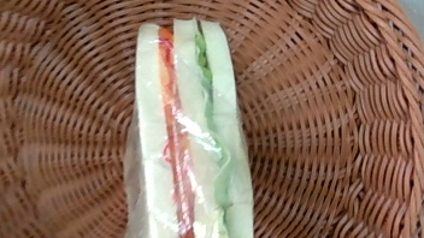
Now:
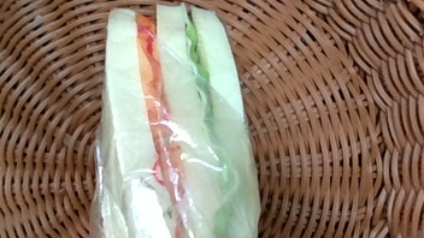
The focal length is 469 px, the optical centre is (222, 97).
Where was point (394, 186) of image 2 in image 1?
[366, 152]
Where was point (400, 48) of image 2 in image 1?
[365, 48]
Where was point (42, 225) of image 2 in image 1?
[96, 188]
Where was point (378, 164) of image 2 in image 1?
[355, 134]
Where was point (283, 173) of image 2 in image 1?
[279, 144]
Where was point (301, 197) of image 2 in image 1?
[294, 162]
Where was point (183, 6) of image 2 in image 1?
[194, 19]
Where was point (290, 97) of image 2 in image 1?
[284, 85]
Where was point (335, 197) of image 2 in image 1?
[321, 162]
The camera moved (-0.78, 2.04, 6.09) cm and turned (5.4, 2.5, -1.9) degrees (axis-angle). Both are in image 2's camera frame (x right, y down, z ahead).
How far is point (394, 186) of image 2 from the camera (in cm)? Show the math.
In image 1: (366, 152)
Lens distortion: small
With the camera's turn undone = (366, 152) rotated by (-5.4, -2.5, 1.9) degrees = (343, 201)
Disparity in x = 343 - 394 = -51 px
Pixels from centre = 343 - 222 = 121 px
Depth = (focal length × move right - pixels from centre × move ahead) / disparity = (469 × (-0.78) - 121 × 6.09) / (-51) = (-365.82 - 736.89) / (-51) = -1102.71 / (-51) = 21.6 cm
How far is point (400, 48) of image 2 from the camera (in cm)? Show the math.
In image 1: (365, 48)
Lens distortion: small
With the camera's turn undone = (365, 48) rotated by (-5.4, -2.5, 1.9) degrees = (343, 97)
Disparity in x = 343 - 400 = -57 px
Pixels from centre = 343 - 222 = 121 px
Depth = (focal length × move right - pixels from centre × move ahead) / disparity = (469 × (-0.78) - 121 × 6.09) / (-57) = (-365.82 - 736.89) / (-57) = -1102.71 / (-57) = 19.3 cm
